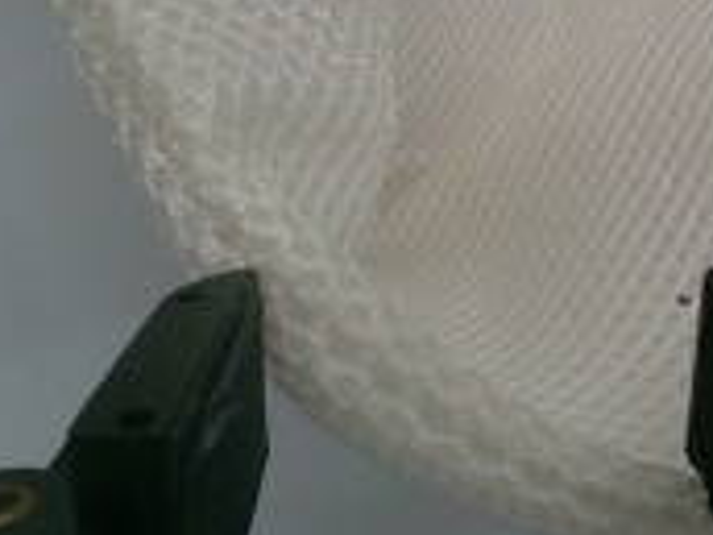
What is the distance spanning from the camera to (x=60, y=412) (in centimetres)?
18.1

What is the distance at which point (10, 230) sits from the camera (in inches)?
7.53

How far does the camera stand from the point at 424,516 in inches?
7.53

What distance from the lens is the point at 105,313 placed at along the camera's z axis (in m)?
0.190
